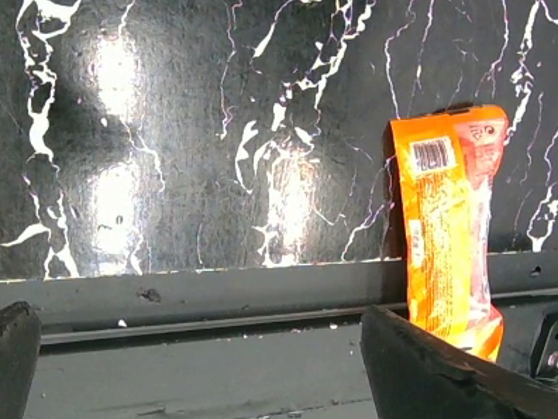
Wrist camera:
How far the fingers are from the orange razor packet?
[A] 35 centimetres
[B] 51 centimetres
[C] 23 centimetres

C

